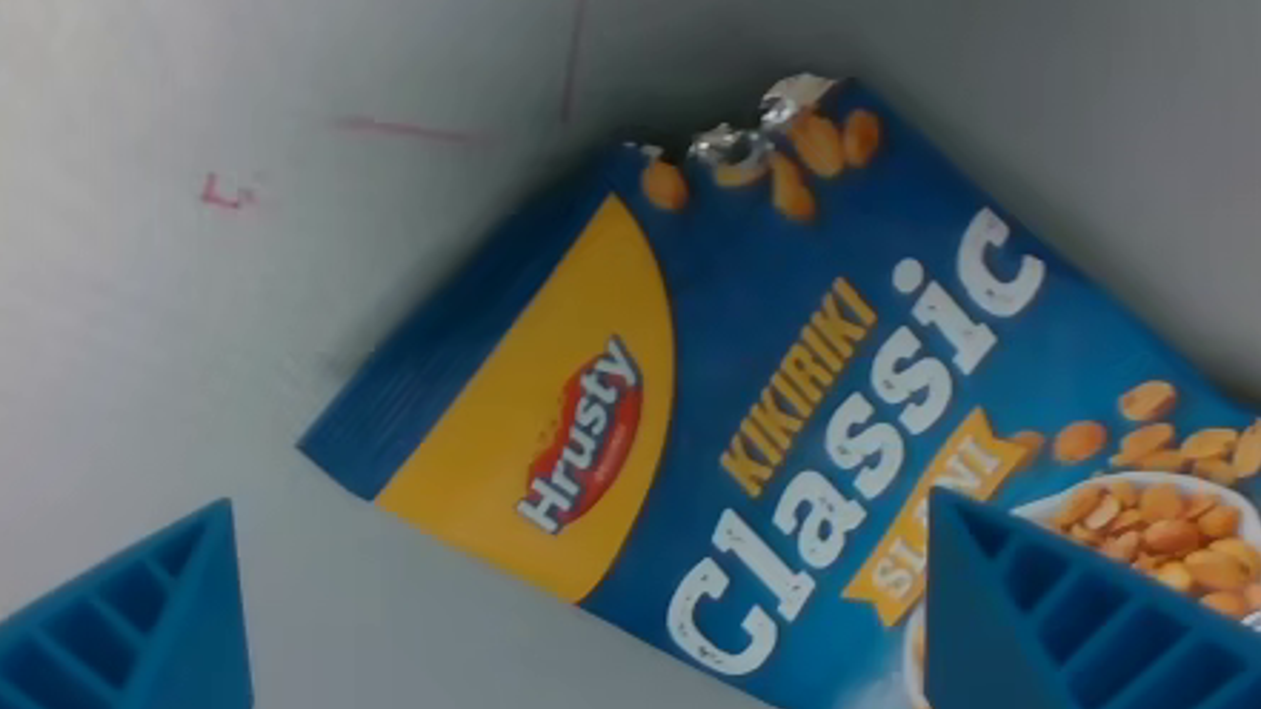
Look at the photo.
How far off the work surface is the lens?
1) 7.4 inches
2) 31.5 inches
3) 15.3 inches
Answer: 3
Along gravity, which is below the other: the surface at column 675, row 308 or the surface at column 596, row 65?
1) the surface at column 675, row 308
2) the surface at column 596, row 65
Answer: 2
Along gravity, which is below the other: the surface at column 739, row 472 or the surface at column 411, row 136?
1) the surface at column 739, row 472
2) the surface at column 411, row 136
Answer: 2
